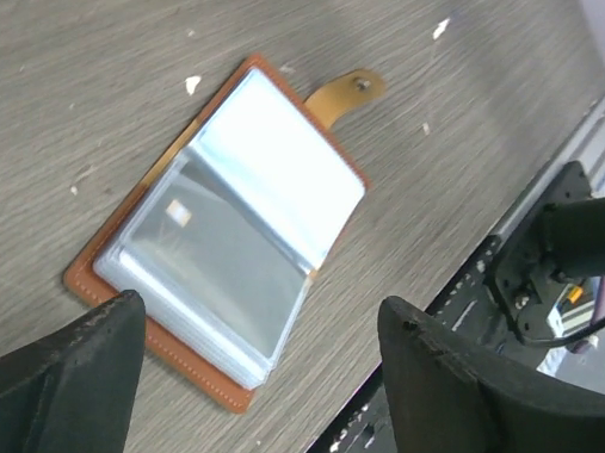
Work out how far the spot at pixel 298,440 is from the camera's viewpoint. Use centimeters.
Its depth is about 26.3 centimeters.
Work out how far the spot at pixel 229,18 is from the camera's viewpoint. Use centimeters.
Its depth is about 27.8 centimeters.
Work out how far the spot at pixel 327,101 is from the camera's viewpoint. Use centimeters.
Its depth is about 30.4 centimeters.
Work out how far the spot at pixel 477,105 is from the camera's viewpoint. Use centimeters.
Its depth is about 42.2 centimeters.
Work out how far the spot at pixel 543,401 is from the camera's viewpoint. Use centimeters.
Its depth is about 7.1 centimeters.
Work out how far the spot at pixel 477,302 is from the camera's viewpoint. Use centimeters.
Its depth is about 38.1 centimeters.
